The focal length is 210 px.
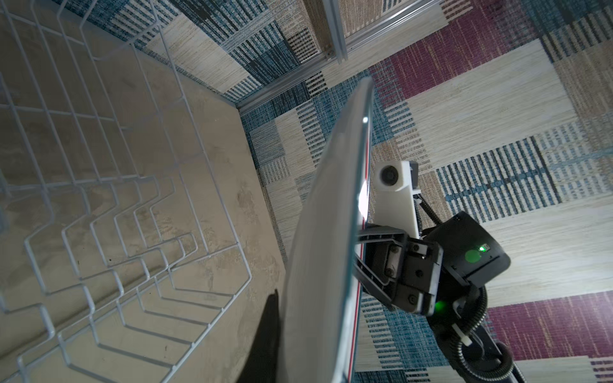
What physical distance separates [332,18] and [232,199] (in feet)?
1.534

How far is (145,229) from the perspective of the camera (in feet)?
1.080

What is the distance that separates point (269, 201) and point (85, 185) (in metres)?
0.532

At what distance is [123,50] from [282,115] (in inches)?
17.64

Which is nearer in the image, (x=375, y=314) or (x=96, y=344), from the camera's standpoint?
(x=96, y=344)

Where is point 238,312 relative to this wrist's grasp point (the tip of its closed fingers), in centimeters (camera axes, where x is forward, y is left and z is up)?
(35.5, 11.7, -20.0)

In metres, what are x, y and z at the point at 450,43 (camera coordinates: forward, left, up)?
(0.579, -0.424, 0.358)

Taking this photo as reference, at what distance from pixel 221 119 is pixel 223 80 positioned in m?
0.117

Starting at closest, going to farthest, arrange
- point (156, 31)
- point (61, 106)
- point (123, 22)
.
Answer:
point (61, 106) < point (123, 22) < point (156, 31)

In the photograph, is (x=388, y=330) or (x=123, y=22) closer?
(x=123, y=22)

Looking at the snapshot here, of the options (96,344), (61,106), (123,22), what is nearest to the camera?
(96,344)

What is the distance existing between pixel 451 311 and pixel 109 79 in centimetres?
58.5

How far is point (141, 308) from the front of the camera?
0.952 ft

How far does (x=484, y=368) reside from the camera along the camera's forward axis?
25.1cm

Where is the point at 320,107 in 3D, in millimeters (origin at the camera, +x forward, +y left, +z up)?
(706, -86, 240)

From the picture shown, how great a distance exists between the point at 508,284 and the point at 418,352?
0.963ft

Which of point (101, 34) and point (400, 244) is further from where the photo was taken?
point (101, 34)

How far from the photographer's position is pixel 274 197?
30.29 inches

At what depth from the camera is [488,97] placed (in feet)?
1.808

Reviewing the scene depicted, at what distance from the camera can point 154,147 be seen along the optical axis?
391 millimetres

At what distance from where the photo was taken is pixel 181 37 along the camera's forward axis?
470mm

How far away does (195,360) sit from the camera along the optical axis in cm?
33.6

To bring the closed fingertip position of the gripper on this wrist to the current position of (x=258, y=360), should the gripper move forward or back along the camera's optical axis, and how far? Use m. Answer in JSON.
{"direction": "back", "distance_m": 0.035}

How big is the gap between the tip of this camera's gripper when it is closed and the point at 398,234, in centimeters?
15.8

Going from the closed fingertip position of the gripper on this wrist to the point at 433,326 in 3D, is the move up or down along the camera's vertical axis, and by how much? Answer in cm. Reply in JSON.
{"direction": "down", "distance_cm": 10.9}

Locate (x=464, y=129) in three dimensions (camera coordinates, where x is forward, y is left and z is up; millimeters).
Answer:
(569, -453, 138)

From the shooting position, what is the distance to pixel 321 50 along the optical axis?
67.2cm
